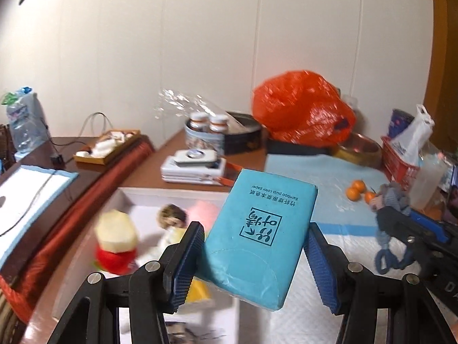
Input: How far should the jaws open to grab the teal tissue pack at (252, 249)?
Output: Looks like 4.7 centimeters.
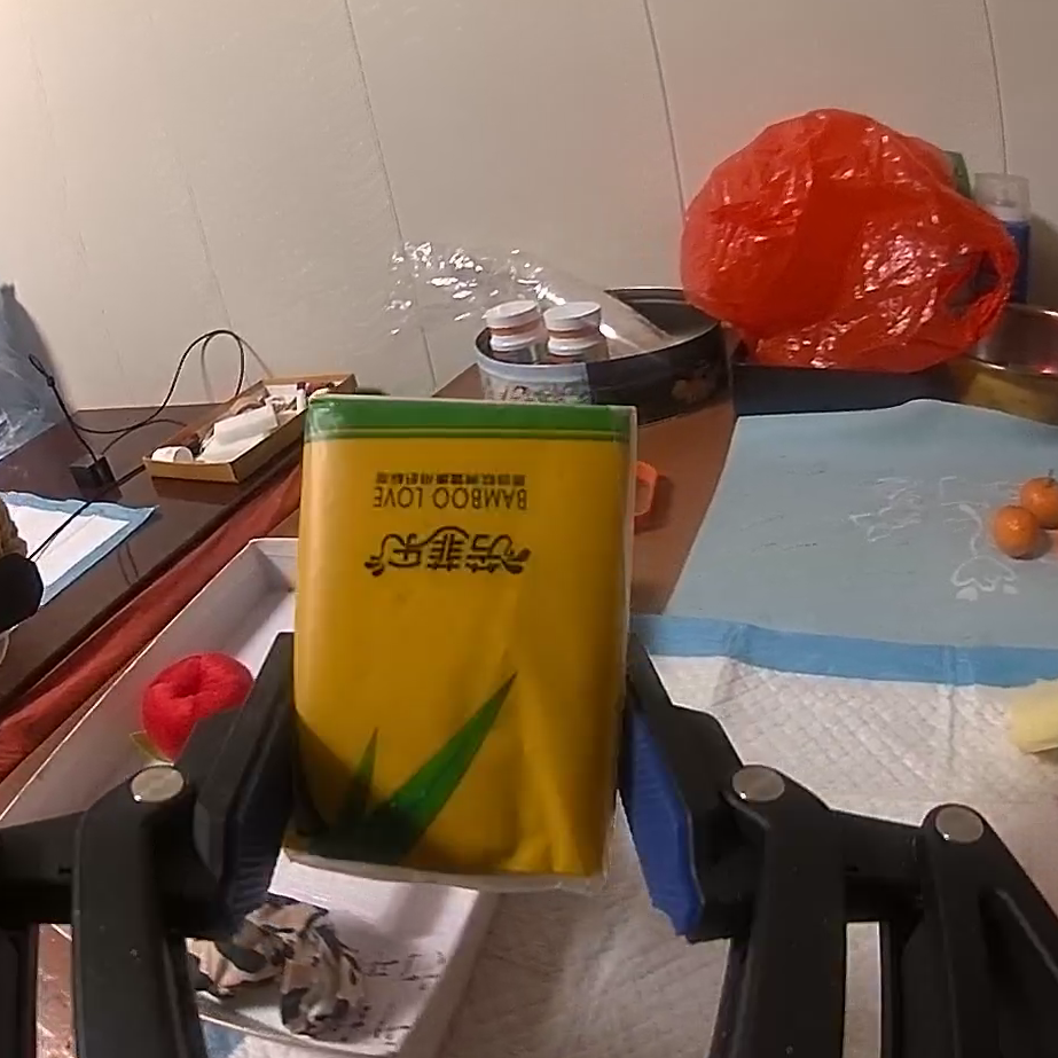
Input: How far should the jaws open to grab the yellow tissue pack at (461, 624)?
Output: Looks like 4.8 centimeters.
